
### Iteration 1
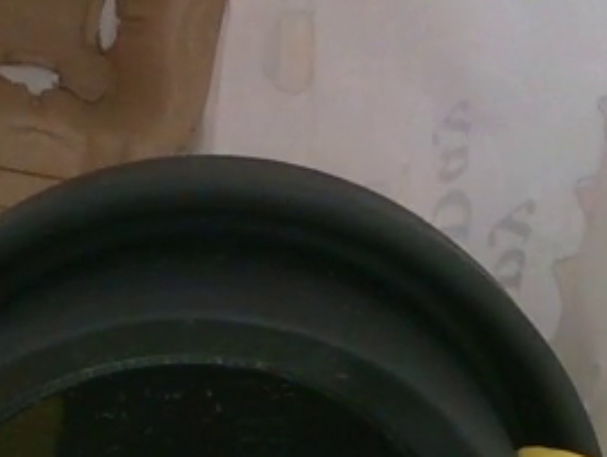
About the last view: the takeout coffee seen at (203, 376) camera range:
8.1 cm.

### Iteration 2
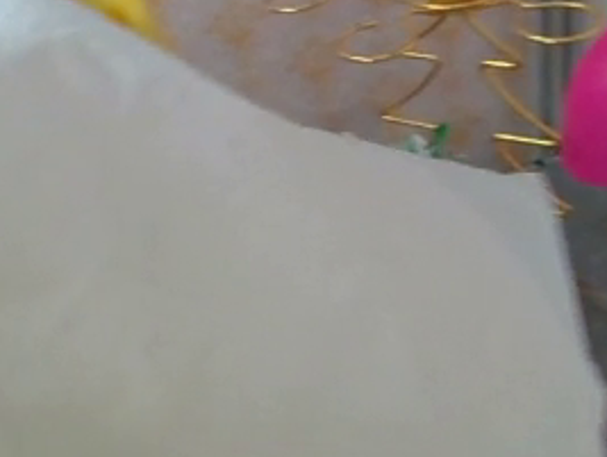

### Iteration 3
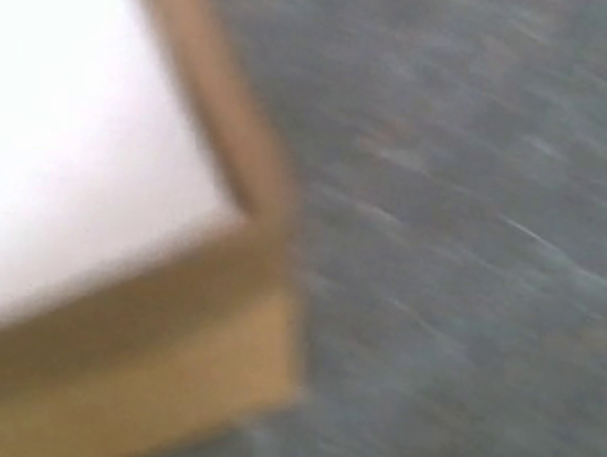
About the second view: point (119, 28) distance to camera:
14.5 cm.
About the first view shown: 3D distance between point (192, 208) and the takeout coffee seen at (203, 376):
1.7 cm.
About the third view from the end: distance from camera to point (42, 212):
8.8 cm.
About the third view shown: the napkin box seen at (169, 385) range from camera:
15.1 cm.
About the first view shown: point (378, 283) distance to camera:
9.2 cm.
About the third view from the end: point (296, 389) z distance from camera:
8.2 cm.
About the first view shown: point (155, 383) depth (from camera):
8.1 cm.
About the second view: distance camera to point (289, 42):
84.8 cm.
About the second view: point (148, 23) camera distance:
15.7 cm.
